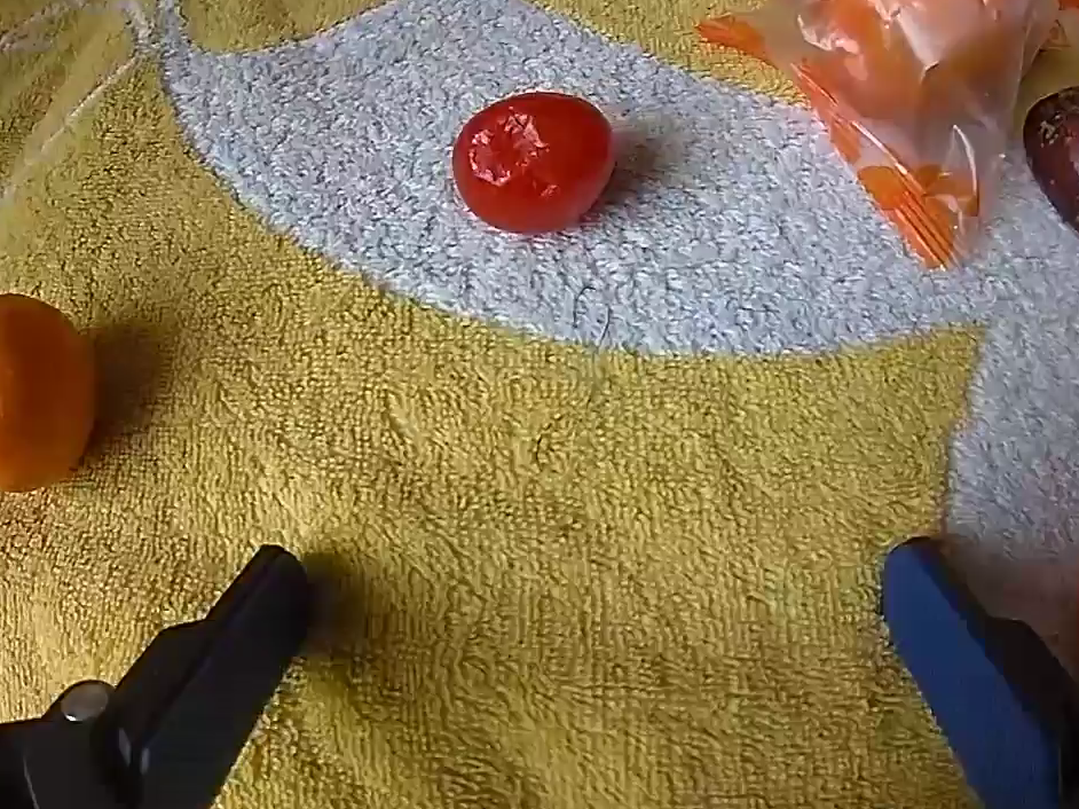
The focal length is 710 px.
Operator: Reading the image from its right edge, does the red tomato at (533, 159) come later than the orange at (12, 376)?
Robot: No.
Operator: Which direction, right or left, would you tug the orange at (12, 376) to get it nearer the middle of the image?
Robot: Right.
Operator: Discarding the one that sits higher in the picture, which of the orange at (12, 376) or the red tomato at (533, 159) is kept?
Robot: The orange.
